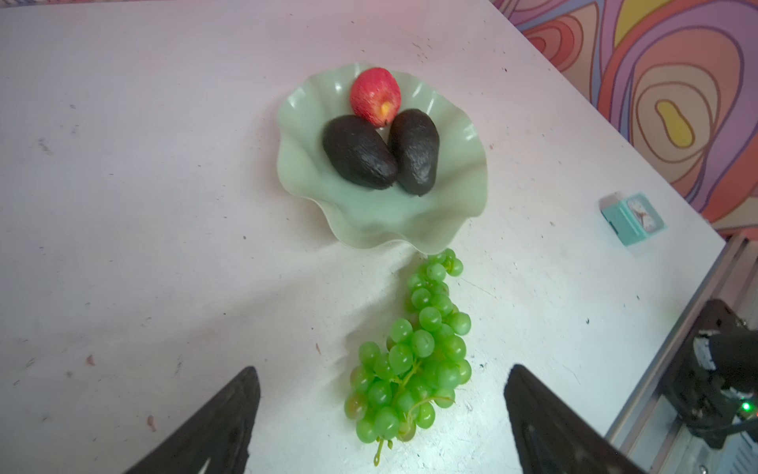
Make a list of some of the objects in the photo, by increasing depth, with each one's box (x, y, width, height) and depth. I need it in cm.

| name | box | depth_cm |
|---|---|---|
| green grape bunch | [344, 249, 127, 217] | 20.6 |
| dark avocado | [322, 115, 76, 74] | 27.1 |
| red apple | [350, 68, 52, 60] | 27.9 |
| dark avocado | [389, 109, 50, 87] | 29.0 |
| pale green bowl | [278, 63, 209, 191] | 29.6 |
| teal box | [601, 193, 64, 53] | 37.2 |

